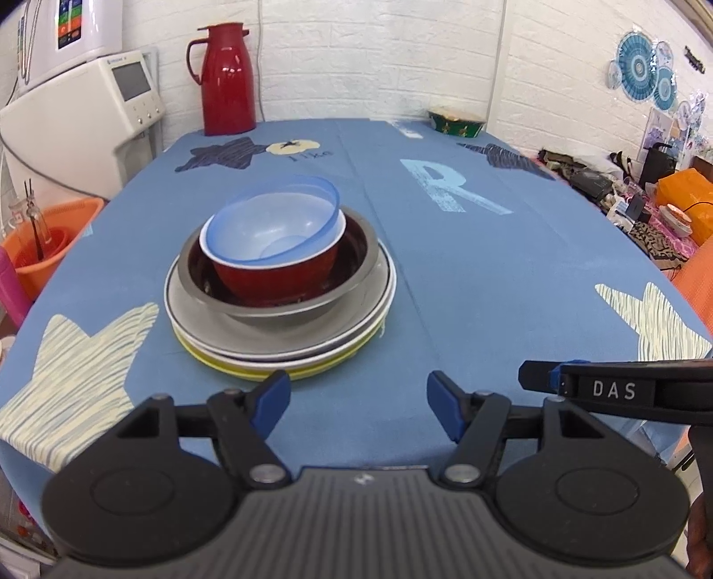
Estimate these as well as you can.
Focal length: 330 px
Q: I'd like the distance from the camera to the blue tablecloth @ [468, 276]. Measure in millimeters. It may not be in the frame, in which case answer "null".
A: That's 325 mm.
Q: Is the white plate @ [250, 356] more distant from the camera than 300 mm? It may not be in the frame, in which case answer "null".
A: no
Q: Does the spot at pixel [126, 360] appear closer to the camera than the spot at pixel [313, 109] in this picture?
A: yes
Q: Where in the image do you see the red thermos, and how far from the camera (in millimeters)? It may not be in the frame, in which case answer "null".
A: [227, 80], 623 mm
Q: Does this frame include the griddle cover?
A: no
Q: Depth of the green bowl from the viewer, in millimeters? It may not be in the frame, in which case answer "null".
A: I'd estimate 751 mm.
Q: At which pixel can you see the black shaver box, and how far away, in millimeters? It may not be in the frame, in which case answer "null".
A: null
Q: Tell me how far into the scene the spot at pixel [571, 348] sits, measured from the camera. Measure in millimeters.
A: 260 mm, roughly.
